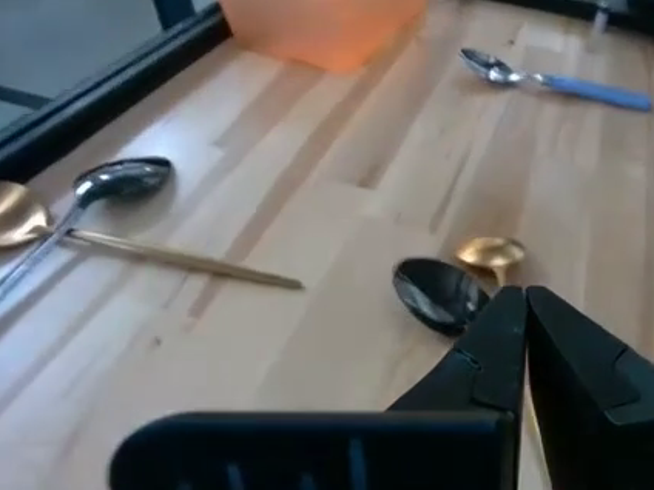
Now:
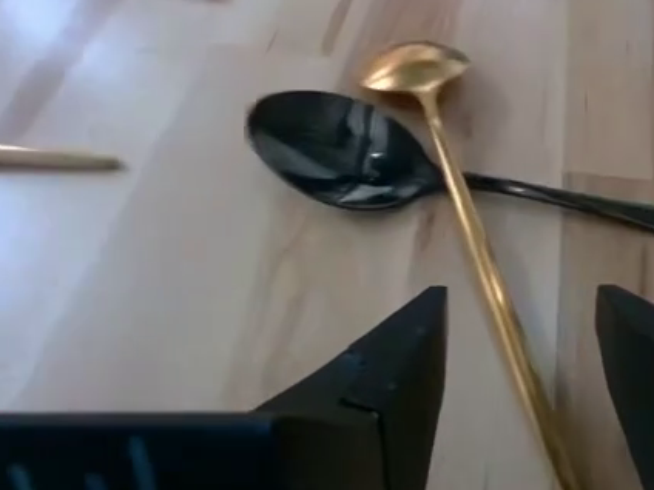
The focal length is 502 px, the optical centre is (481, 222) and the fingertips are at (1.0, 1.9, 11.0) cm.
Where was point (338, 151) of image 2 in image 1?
[454, 303]
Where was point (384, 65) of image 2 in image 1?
[472, 246]
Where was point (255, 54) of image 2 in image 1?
[386, 226]
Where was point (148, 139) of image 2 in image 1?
[320, 271]
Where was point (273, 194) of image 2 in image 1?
[395, 323]
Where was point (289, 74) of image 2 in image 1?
[407, 242]
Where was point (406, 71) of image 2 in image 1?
[486, 252]
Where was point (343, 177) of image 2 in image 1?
[456, 321]
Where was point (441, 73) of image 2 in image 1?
[509, 256]
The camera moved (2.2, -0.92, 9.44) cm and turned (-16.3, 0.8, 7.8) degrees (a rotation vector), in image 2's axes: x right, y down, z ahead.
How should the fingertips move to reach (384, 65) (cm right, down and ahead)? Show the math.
In image 1: (472, 246)
Lens distortion: small
Corrected for the turn = (472, 246) rotated by (16.3, -0.8, -7.8) degrees = (458, 103)
Disparity in x = 458 − 384 = 74 px
Pixels from centre = 458 − 481 = -23 px
Depth = (focal length × move right − pixels from centre × move ahead) / disparity = (502 × 2.2 − (-23) × 9.44) / 74 = (1104.4 − (-217.12)) / 74 = 1321.52 / 74 = 17.9 cm
Right of the camera = (x − centre x) × depth / focal length = (384 − 481) × 17.9 / 502 = -3.5 cm
Down from the camera = (y − centre y) × depth / focal length = (65 − 222) × 17.9 / 502 = -5.6 cm
From the fingertips = (right, down, depth) − fingertips = (-3.5, -5.6, 17.9) − (1.0, 1.9, 11.0) = (-4.5, -7.5, 6.9) cm
Would closing now pinch that exact spot? no
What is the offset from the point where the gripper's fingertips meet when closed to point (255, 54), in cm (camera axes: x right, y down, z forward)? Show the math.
In image 1: (386, 226)
Lens distortion: small
Corrected for the turn = (386, 226) rotated by (16.3, -0.8, -7.8) degrees = (367, 94)
Disparity in x = 367 − 255 = 112 px
Pixels from centre = 367 − 481 = -114 px
Depth = (focal length × move right − pixels from centre × move ahead) / disparity = (502 × 2.2 − (-114) × 9.44) / 112 = (1104.4 − (-1076.16)) / 112 = 2180.56 / 112 = 19.5 cm
Right of the camera = (x − centre x) × depth / focal length = (255 − 481) × 19.5 / 502 = -8.8 cm
Down from the camera = (y − centre y) × depth / focal length = (54 − 222) × 19.5 / 502 = -6.5 cm
From the fingertips = (right, down, depth) − fingertips = (-8.8, -6.5, 19.5) − (1.0, 1.9, 11.0) = (-9.8, -8.4, 8.5) cm
Would closing now pinch that exact spot? no
